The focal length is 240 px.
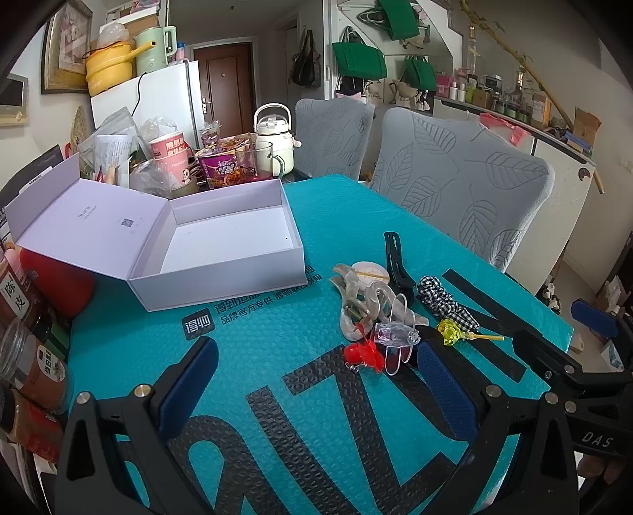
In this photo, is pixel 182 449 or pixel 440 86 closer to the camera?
pixel 182 449

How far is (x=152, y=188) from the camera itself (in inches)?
15.64

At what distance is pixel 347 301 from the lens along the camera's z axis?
0.24 meters

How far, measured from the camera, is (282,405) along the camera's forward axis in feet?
0.63

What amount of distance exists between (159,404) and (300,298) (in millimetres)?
233

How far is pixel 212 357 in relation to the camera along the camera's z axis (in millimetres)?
98

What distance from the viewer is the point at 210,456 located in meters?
0.15

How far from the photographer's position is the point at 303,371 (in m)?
0.22

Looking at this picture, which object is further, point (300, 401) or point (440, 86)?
point (440, 86)

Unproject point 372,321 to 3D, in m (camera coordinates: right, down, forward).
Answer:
(0.055, 0.051, 0.226)

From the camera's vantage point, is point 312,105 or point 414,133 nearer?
point 414,133

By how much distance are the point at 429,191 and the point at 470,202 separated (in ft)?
0.34

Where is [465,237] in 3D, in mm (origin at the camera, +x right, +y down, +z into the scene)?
(323, -65, 447)

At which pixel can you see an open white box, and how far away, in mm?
[234,242], 374 mm

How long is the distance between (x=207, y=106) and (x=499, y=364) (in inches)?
163.11

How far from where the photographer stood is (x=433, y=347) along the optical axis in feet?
0.30

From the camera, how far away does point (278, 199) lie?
1.475 feet

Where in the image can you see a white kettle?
(273, 142)

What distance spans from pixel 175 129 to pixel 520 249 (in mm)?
1849

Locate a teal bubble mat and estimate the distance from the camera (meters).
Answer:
(277,356), 0.231 meters
